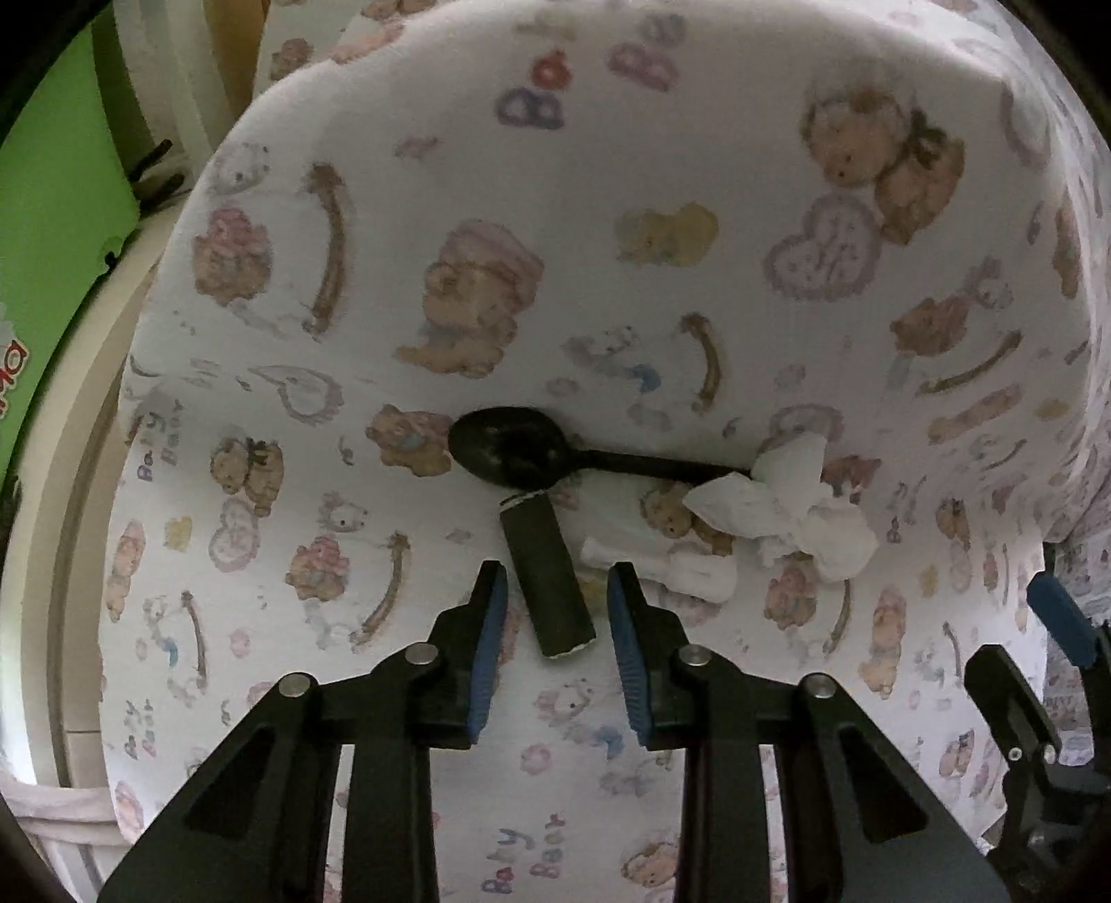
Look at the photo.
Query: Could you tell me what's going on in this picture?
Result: A black gripper reaches over a white cloth printed with teddy bears, where a black spoon, a small dark object and some crumpled white pieces are lying.
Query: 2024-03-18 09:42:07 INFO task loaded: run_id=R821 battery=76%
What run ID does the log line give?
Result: The run ID is R821.
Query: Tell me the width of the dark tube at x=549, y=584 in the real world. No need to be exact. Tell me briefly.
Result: Looks like 17 millimeters.
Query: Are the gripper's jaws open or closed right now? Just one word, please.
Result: Open
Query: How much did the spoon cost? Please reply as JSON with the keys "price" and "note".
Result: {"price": null, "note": "The photo doesn't show what the spoon cost, so I can't tell."}
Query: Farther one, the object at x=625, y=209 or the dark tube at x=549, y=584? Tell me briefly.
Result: the dark tube
